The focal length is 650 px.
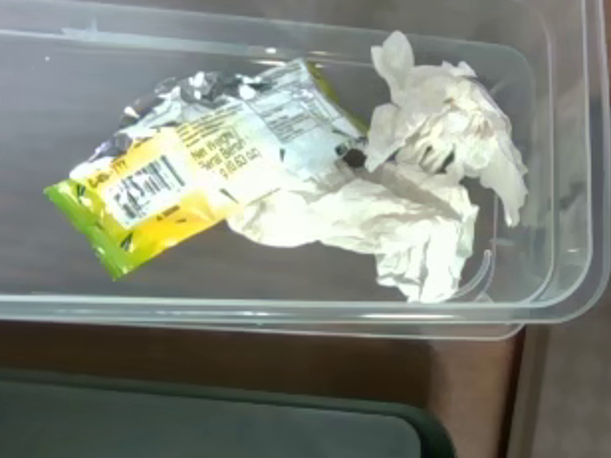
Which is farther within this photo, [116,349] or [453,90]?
[116,349]

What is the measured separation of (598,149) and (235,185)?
14.0cm

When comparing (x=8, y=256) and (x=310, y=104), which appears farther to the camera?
(x=8, y=256)

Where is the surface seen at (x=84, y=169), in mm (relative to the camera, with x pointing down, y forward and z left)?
(-22, 269, 82)

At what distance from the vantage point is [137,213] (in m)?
0.27

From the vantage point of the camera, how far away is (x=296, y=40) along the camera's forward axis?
309mm

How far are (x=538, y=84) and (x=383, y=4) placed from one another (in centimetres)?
7.6

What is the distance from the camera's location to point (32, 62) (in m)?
0.33

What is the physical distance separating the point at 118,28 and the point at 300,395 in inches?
7.37

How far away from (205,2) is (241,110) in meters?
0.07

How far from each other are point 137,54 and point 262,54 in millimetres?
57

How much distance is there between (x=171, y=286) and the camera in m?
0.30

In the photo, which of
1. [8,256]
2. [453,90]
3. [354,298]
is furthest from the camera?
[8,256]

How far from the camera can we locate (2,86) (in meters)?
0.33

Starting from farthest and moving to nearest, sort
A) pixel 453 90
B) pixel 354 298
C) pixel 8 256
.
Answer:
pixel 8 256 > pixel 354 298 > pixel 453 90

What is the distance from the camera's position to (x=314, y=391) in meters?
0.29

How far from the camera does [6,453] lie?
293mm

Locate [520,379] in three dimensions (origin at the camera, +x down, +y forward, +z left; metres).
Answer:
(0.069, 0.279, -0.098)

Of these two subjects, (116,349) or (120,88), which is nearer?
(116,349)

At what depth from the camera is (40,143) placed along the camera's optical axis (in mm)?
319

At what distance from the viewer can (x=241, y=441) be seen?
28.6 centimetres

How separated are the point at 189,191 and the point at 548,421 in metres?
0.18

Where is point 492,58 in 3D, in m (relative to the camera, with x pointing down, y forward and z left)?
(-0.075, 0.277, -0.082)
